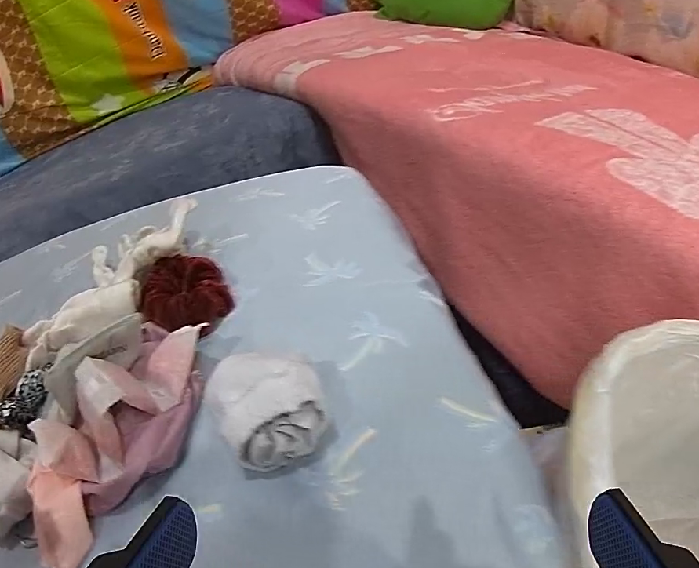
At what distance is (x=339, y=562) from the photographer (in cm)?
19.2

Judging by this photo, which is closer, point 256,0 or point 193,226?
point 193,226

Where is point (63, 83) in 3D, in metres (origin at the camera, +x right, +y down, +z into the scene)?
(-0.574, -0.425, 0.797)

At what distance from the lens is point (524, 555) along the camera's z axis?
0.593ft

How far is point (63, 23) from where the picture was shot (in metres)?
0.723

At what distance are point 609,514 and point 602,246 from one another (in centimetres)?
32.9

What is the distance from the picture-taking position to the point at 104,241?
0.467 meters

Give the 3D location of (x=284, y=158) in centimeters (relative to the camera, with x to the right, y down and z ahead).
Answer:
(-10.7, -20.6, 77.1)

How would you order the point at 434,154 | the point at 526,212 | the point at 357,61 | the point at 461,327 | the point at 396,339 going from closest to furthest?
the point at 396,339
the point at 526,212
the point at 434,154
the point at 461,327
the point at 357,61

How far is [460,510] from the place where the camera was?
0.205m

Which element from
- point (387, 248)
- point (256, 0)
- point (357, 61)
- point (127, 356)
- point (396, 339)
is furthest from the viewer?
point (256, 0)

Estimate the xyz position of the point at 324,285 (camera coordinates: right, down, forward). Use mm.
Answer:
(-18, 1, 355)

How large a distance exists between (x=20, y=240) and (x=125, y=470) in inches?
20.61

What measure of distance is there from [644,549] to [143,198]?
0.715m

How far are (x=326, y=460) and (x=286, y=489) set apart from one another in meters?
0.026

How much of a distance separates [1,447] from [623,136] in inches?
23.93

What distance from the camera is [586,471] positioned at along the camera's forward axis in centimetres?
19.0

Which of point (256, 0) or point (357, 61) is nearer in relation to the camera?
point (357, 61)

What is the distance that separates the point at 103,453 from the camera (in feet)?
0.728

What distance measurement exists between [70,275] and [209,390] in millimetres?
285

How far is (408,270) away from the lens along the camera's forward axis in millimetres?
362

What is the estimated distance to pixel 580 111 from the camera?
1.682 ft

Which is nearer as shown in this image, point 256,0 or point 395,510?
point 395,510
